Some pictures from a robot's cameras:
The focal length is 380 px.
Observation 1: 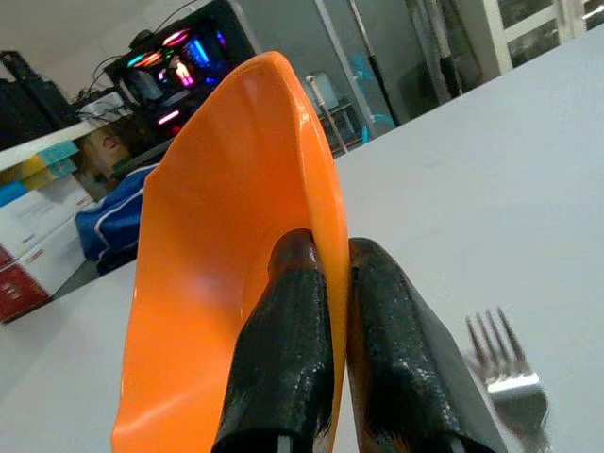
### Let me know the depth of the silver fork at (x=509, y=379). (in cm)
Approximately 20.3 cm.

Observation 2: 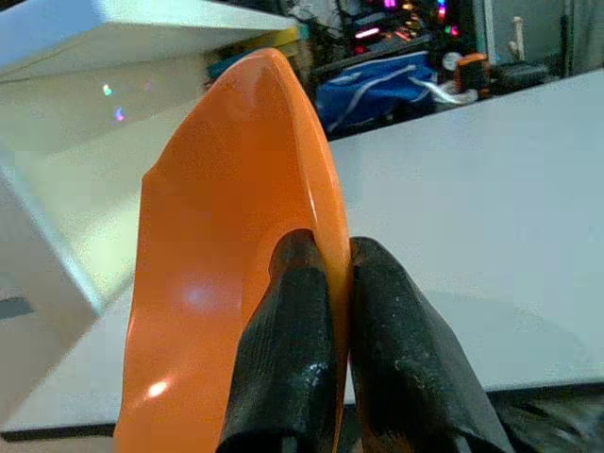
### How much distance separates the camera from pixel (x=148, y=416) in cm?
Approximately 20.4 cm.

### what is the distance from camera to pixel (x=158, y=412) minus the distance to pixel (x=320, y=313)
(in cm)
Approximately 14.3 cm.

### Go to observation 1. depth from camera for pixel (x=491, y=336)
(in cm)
Approximately 22.8 cm.

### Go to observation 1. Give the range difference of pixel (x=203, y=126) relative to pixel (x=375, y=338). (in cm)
Approximately 9.7 cm.

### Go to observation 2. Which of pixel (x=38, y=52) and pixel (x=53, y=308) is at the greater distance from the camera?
Pixel (x=53, y=308).

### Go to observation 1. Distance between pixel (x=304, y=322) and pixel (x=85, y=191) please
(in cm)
Approximately 118.4 cm.

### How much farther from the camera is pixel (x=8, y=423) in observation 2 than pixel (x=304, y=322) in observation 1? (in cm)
26.4 cm.

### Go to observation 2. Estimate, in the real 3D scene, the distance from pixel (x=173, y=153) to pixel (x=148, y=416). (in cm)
Approximately 14.4 cm.

